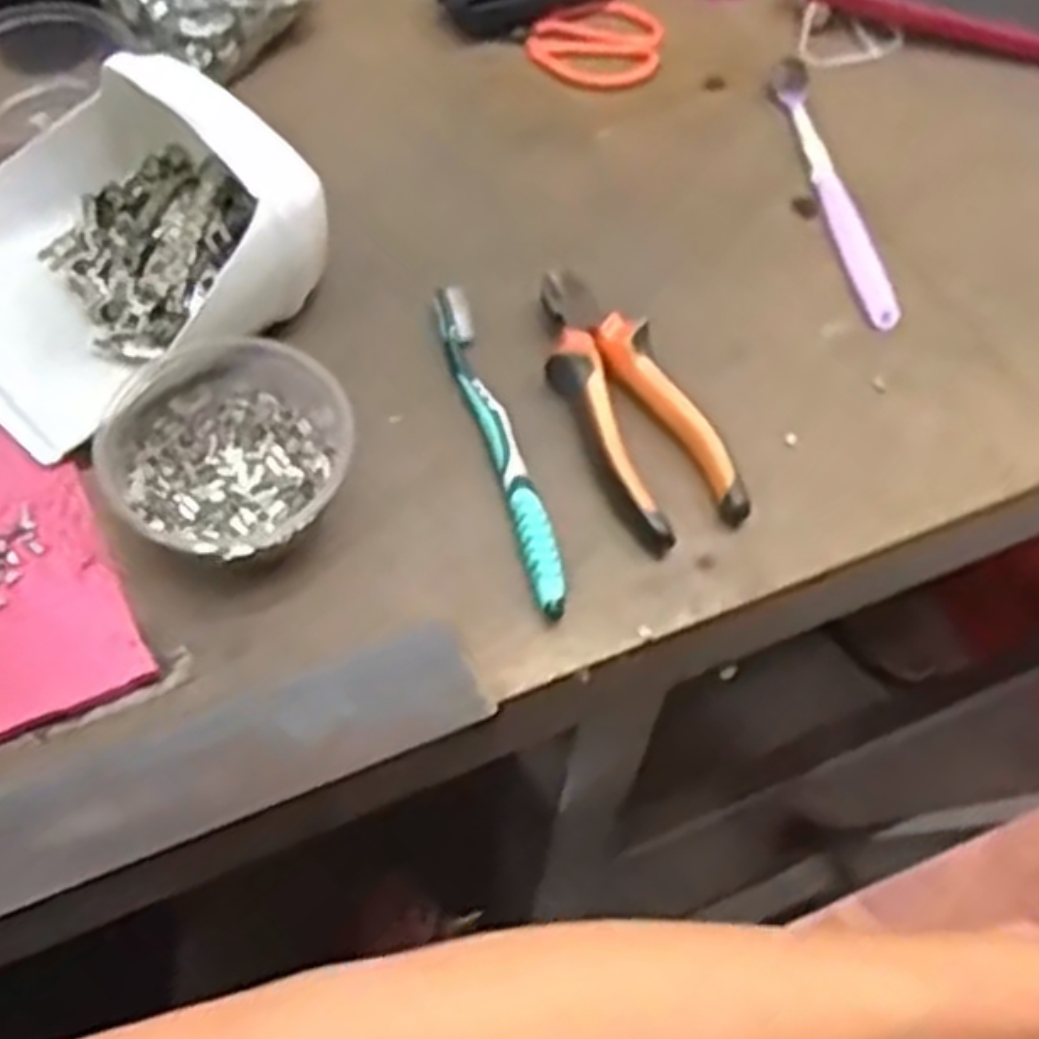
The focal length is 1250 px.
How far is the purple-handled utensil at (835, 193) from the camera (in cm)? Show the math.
Opposite edges: (781, 59), (890, 331)
True size: about 15.3 cm
Size in pixels = sqrt((890 - 781)^2 + (331 - 59)^2) = 293 px
Depth = focal length * true size / size in pixels = 1250 * 15.3 / 293 = 65.3 cm
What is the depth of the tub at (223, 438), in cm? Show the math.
Opposite edges: (91, 451), (354, 451)
True size: about 11.7 cm
Size in pixels = 354 - 91 = 263 px
Depth = focal length * true size / size in pixels = 1250 * 11.7 / 263 = 55.6 cm
